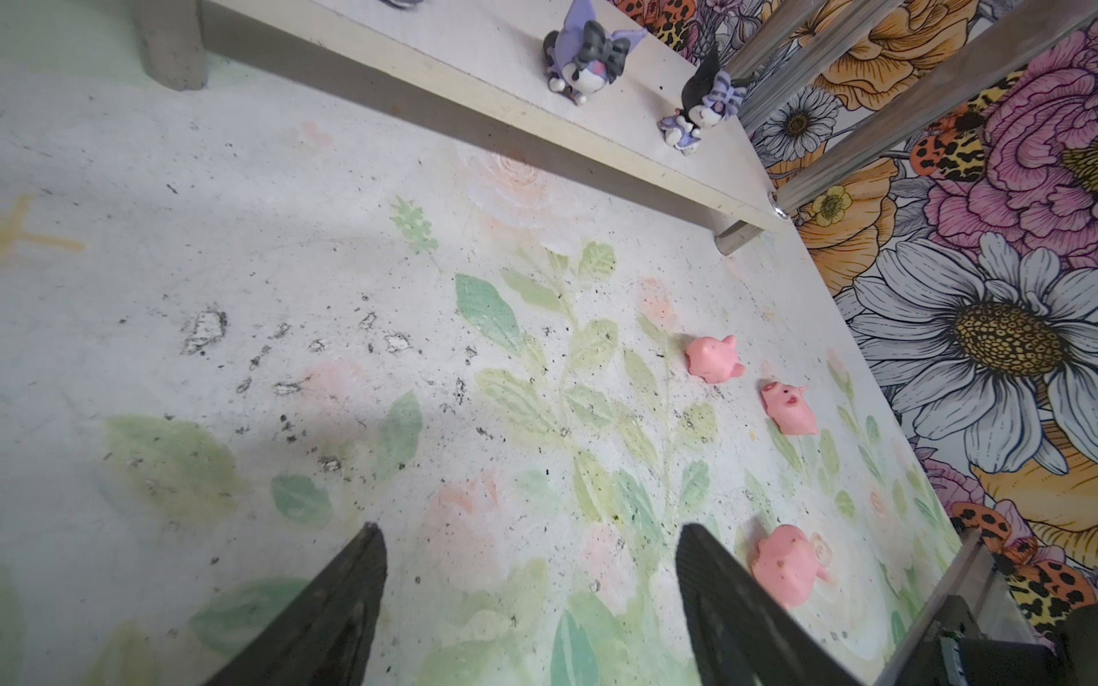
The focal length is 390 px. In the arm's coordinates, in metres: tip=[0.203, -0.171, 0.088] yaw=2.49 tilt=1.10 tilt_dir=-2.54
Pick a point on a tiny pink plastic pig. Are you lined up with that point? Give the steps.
Tiny pink plastic pig: at (711, 355)
Spot straight below the gripper: (424, 565)
Gap right in the image ≈ 0.195 m
Gap up in the image ≈ 0.130 m
Image right, in the arm's axes = (cos(yaw), sin(yaw)) = (cos(2.49), sin(2.49)) = (-0.795, 0.606)
Image up, in the arm's axes = (-sin(yaw), cos(yaw)) = (-0.606, -0.795)
Move = gap right · image right + gap up · image up = 0.195 · (-0.795, 0.606) + 0.130 · (-0.606, -0.795) = (-0.234, 0.015) m
Target = tip + move = (0.203, -0.171) + (-0.234, 0.015) = (-0.031, -0.156) m
Length of the move = √((-0.234)² + 0.015²) = 0.234 m
Lined up (within 0.02 m)? 0.234 ≥ 0.02, so no
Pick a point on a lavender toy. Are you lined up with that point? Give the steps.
Lavender toy: at (715, 94)
Spot straight below the gripper: (424, 565)
Gap right in the image ≈ 0.127 m
Gap up in the image ≈ 0.259 m
Image right, in the arm's axes = (cos(yaw), sin(yaw)) = (cos(2.49), sin(2.49)) = (-0.795, 0.606)
Image up, in the arm's axes = (-sin(yaw), cos(yaw)) = (-0.606, -0.795)
Move = gap right · image right + gap up · image up = 0.127 · (-0.795, 0.606) + 0.259 · (-0.606, -0.795) = (-0.258, -0.129) m
Target = tip + move = (0.203, -0.171) + (-0.258, -0.129) = (-0.055, -0.300) m
Length of the move = √((-0.258)² + (-0.129)²) = 0.288 m
Lined up (within 0.02 m)? 0.288 ≥ 0.02, so no
